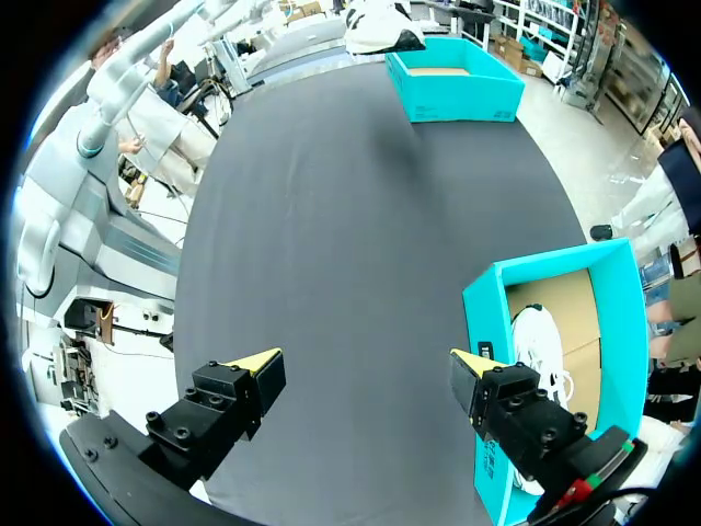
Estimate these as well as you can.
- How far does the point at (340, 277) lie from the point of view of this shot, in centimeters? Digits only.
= 38.6
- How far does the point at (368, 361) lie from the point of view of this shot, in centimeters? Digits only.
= 33.9
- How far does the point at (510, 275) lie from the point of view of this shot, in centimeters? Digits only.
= 25.4
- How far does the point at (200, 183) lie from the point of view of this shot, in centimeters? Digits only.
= 55.6
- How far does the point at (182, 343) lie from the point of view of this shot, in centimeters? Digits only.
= 40.1
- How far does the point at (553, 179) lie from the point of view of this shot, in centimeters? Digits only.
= 37.8
